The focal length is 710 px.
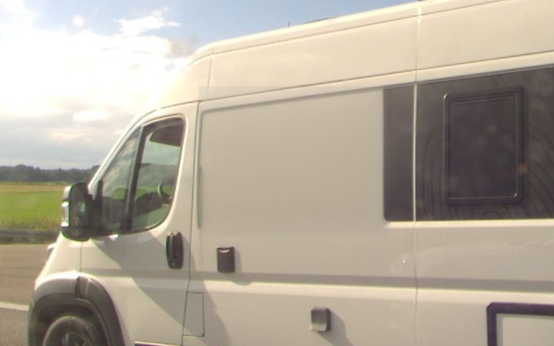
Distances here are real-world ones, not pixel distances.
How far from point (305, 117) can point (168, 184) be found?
1.09 metres

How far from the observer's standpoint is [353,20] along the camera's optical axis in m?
4.16

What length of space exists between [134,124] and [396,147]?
6.57ft

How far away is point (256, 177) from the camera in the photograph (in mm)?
4437

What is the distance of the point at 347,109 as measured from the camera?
12.3ft

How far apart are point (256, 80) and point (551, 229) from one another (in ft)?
6.24

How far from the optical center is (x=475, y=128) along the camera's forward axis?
3600mm

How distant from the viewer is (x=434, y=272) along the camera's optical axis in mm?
3326

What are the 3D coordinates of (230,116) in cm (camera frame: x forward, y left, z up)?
(419, 26, 32)

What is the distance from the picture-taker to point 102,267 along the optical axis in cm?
480

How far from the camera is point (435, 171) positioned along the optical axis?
11.2 ft

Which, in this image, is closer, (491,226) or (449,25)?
(491,226)

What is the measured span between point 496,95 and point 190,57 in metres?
2.05

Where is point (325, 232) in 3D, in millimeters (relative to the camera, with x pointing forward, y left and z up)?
(3716, -261, -304)

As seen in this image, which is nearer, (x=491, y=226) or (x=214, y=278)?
(x=491, y=226)

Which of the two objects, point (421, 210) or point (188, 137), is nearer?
point (421, 210)

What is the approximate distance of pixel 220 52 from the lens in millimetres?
4385

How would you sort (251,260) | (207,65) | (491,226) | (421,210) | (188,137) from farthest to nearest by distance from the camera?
1. (188,137)
2. (207,65)
3. (251,260)
4. (421,210)
5. (491,226)

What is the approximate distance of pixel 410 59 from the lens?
11.5 ft

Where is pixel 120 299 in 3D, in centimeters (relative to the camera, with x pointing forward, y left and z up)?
(470, 100, -79)

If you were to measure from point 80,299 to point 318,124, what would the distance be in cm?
219

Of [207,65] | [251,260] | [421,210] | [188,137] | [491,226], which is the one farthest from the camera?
[188,137]

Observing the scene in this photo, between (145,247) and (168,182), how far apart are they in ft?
1.37
